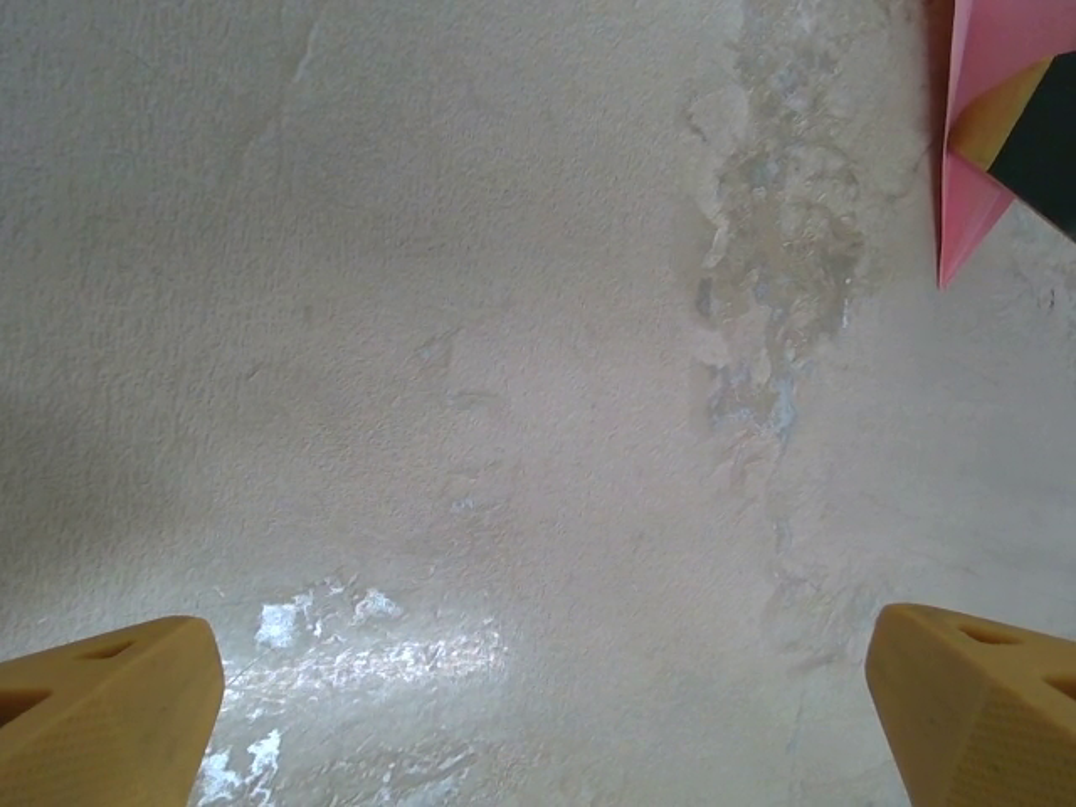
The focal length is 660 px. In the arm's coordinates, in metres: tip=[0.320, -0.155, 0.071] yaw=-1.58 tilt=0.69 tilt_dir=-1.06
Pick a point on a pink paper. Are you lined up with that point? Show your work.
Pink paper: pixel (999, 34)
Where the gripper would land, going straight down: (383, 532)
Error right in the image ≈ 0.221 m
Error up in the image ≈ 0.144 m
Image right, in the arm's axes = (cos(yaw), sin(yaw)) = (cos(-1.58), sin(-1.58)) = (-0.009, -1.000)
Image up, in the arm's axes = (-sin(yaw), cos(yaw)) = (1.000, -0.009)
Move = error right × image right + error up × image up = 0.221 × (-0.009, -1.000) + 0.144 × (1.000, -0.009) = (0.142, -0.222) m
Goal = tip + move = (0.320, -0.155) + (0.142, -0.222) = (0.462, -0.377) m
Distance to move = √(0.142² + (-0.222)²) = 0.264 m
Lined up (within 0.02 m)? 0.264 ≥ 0.02, so no
